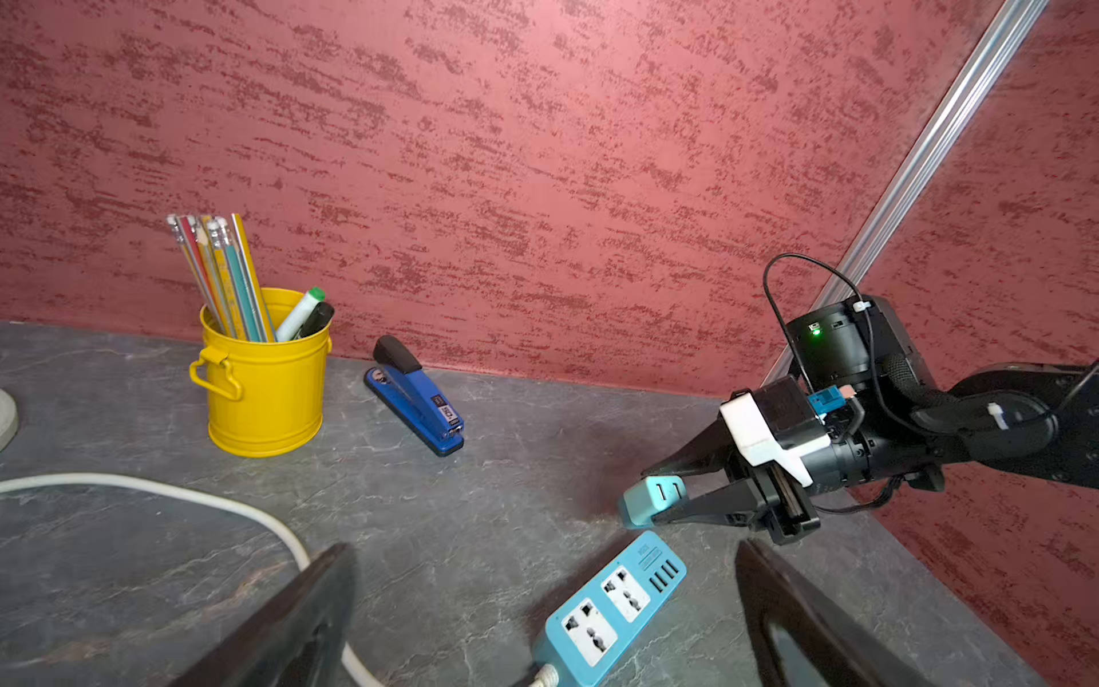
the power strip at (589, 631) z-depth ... 29.3 centimeters
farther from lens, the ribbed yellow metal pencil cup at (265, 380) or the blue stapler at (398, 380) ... The blue stapler
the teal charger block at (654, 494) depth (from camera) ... 30.2 centimeters
